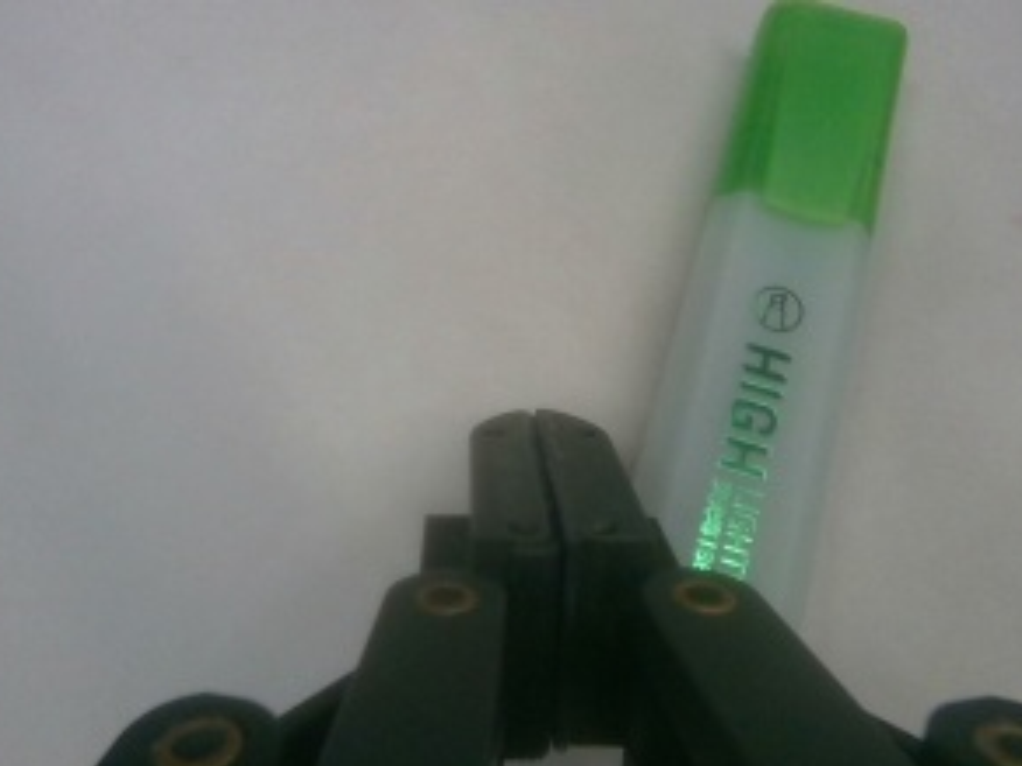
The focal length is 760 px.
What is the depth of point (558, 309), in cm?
12.2
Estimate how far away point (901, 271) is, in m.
0.122
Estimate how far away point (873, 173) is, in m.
0.112
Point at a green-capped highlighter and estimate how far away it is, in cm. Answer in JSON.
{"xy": [729, 466], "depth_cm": 10.3}
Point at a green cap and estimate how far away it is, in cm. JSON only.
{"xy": [806, 145], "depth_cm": 11.4}
